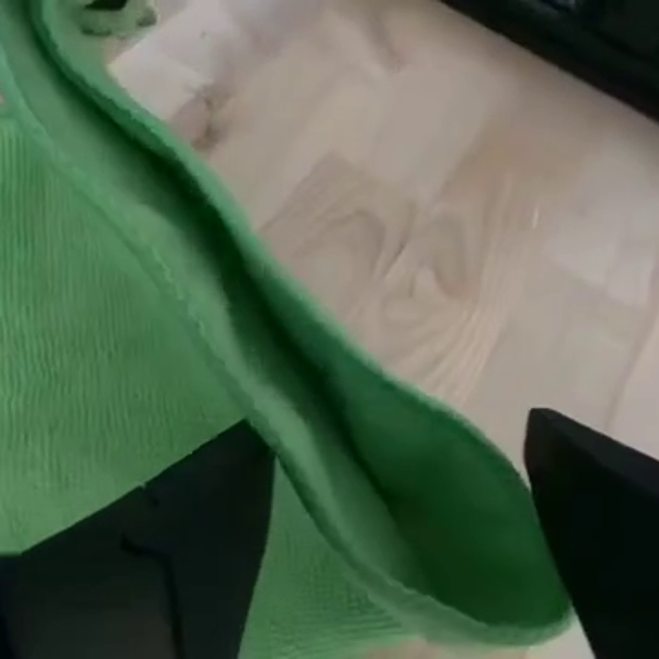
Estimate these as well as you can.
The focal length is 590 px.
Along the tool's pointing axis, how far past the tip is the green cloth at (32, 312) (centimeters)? roughly 7.6 cm
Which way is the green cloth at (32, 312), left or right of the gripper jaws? left
